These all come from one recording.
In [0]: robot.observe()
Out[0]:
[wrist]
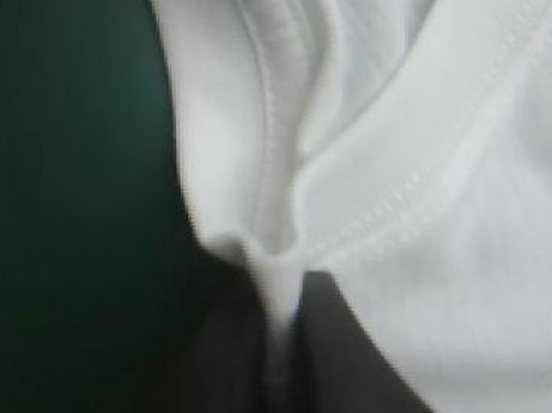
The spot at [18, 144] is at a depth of 11.8 cm.
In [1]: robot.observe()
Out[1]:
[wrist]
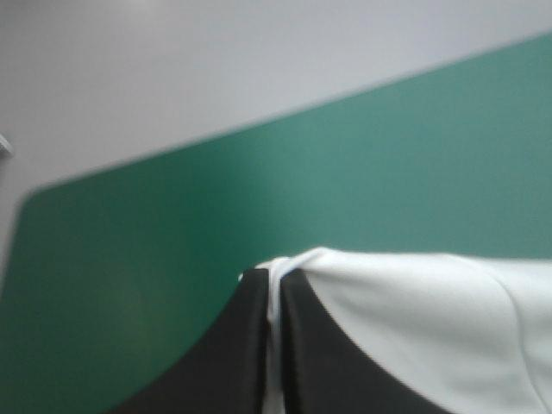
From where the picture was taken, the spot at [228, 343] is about 7.9 cm away.
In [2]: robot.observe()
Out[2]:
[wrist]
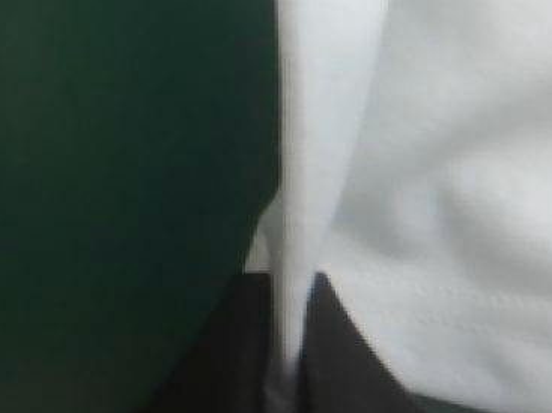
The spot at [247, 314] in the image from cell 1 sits 9.0 cm from the camera.
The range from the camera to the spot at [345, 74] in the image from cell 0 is 12.8 cm.
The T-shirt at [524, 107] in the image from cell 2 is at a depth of 16.4 cm.
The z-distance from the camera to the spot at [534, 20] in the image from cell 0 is 13.5 cm.
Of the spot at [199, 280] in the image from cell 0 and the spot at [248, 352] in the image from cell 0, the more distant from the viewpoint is the spot at [199, 280] in the image from cell 0.
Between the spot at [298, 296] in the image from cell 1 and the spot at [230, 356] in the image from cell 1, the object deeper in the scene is the spot at [298, 296] in the image from cell 1.
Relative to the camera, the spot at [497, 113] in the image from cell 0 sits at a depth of 13.5 cm.
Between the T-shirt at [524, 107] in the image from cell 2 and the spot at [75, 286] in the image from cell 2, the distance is 10.5 cm.
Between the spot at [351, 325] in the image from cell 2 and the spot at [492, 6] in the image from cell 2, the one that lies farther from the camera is the spot at [492, 6] in the image from cell 2.
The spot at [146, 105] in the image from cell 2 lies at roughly 16.6 cm from the camera.
